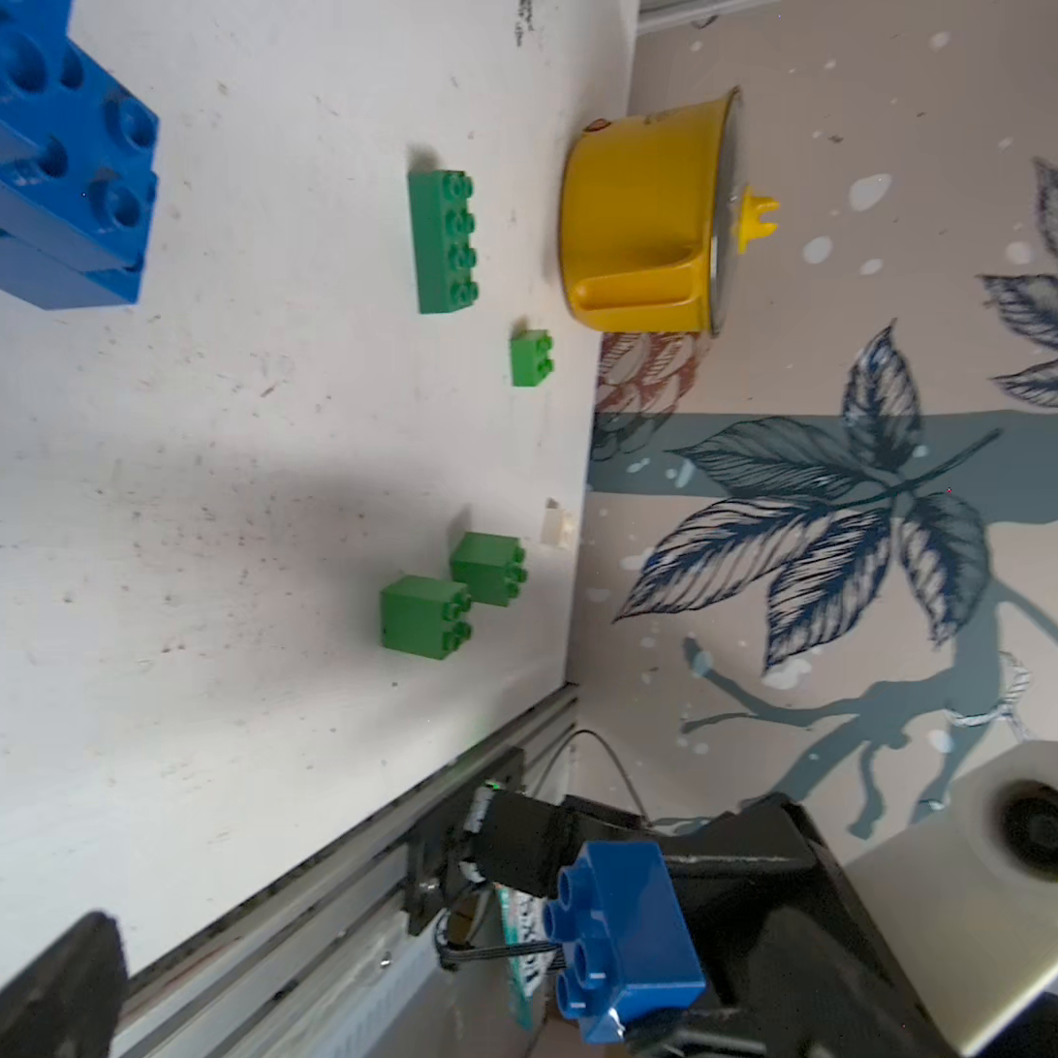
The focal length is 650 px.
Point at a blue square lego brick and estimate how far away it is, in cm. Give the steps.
Pixel: (630, 975)
Edges: (565, 955), (681, 914)
Span in the image = √((681 − 565)² + (955 − 914)²) = 123 px
Physical span ≈ 2.8 cm
Depth = focal length × physical span ÷ span in the image = 650 × 2.8 ÷ 123 = 14.8 cm
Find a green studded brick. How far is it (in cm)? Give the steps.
Pixel: (423, 603)
Edges: (381, 616), (463, 618)
Span in the image = √((463 − 381)² + (618 − 616)²) = 82 px
Physical span ≈ 4.6 cm
Depth = focal length × physical span ÷ span in the image = 650 × 4.6 ÷ 82 = 36.5 cm
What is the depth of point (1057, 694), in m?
0.565
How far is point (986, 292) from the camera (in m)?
0.580
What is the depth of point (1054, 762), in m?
0.161
